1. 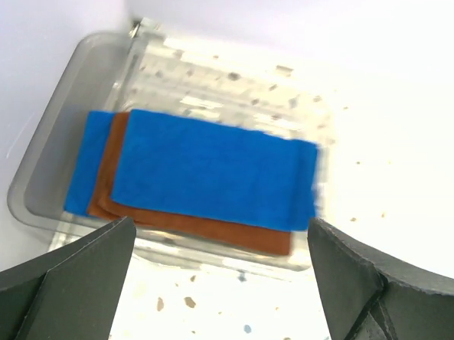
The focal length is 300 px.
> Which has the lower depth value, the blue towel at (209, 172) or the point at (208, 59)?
the blue towel at (209, 172)
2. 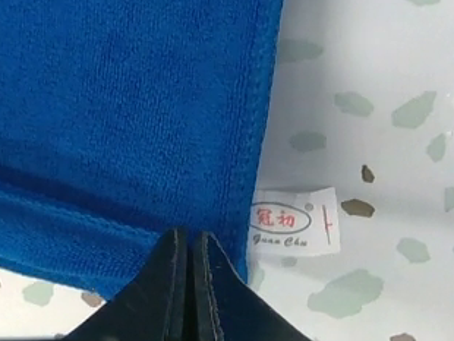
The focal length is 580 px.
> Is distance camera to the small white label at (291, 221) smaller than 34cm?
yes
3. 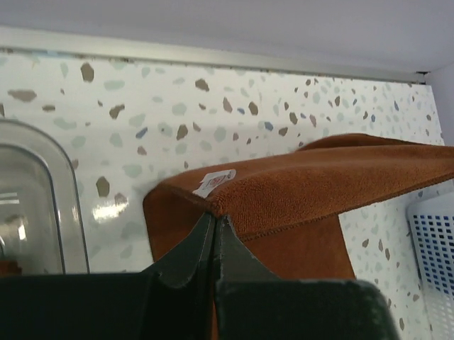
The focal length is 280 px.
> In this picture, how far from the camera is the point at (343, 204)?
19.3cm
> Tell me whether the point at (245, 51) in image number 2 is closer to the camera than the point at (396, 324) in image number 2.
yes
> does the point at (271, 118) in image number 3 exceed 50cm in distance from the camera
no
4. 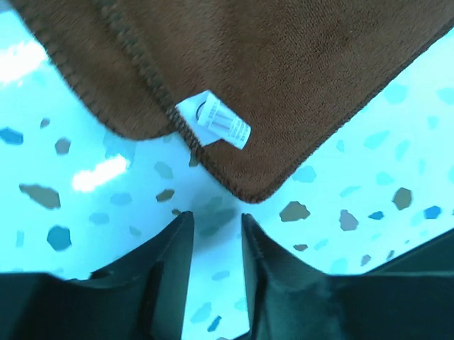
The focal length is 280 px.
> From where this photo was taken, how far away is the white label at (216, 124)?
12.5cm
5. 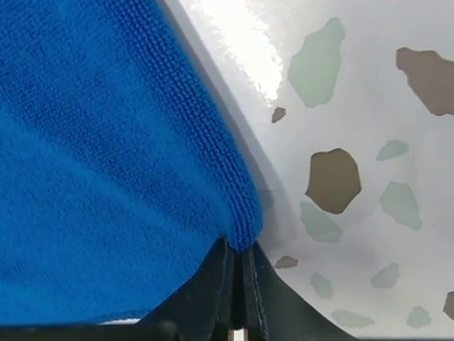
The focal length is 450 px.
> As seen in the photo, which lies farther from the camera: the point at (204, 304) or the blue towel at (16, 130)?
the blue towel at (16, 130)
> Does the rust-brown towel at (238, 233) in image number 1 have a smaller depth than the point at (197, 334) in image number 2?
no
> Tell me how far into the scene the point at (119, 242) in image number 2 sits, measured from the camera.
18.2cm
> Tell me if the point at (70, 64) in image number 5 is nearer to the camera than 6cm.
no
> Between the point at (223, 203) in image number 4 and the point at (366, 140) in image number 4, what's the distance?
9.1cm
